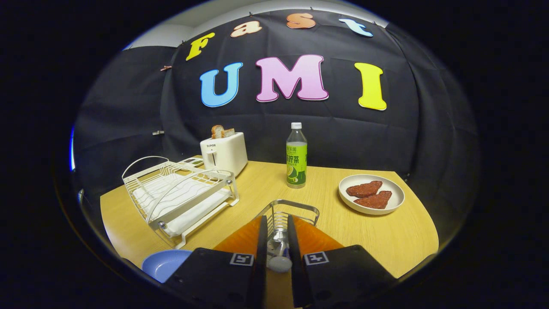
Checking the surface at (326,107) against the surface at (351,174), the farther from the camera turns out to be the surface at (326,107).
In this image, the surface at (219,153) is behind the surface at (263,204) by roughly 0.081m.
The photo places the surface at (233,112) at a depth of 0.668m.
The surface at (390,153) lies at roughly 0.554m from the camera.
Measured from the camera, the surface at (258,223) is 0.124m away.
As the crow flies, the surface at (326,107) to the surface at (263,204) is 0.518m.
